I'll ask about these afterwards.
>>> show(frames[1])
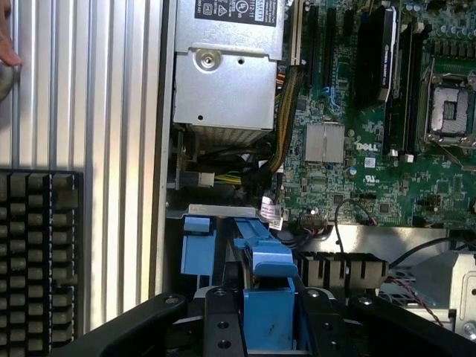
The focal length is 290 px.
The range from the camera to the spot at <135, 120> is 34.5 centimeters.
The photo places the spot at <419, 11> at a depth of 34.1 centimeters.
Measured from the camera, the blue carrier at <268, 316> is 11.1 centimeters away.
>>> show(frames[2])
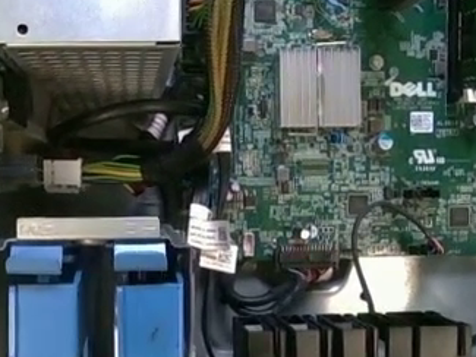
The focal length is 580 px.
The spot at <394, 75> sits 34.1 centimeters from the camera.
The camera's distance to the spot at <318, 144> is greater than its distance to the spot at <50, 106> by 8.6 centimeters.
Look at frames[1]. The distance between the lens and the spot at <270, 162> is 26.4 centimeters.
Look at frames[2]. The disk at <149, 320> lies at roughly 17.7 centimeters from the camera.
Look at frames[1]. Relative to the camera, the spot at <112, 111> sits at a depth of 34.2 centimeters.
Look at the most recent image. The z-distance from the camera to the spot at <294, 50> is 32.1 centimeters.
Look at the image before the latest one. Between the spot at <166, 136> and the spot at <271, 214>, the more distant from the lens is the spot at <271, 214>.
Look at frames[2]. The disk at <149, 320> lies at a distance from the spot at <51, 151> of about 9.7 centimeters.
